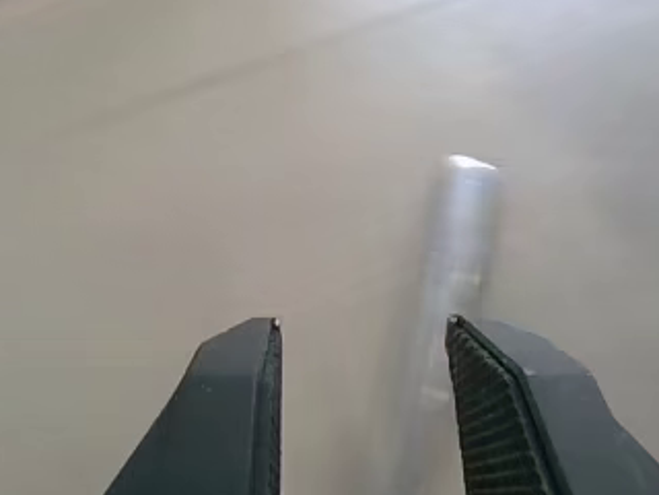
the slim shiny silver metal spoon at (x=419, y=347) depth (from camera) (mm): 151
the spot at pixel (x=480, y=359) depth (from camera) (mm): 84
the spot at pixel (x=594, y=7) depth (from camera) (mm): 217
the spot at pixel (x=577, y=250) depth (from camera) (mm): 159
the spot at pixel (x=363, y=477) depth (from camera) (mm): 131
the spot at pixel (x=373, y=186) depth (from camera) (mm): 187
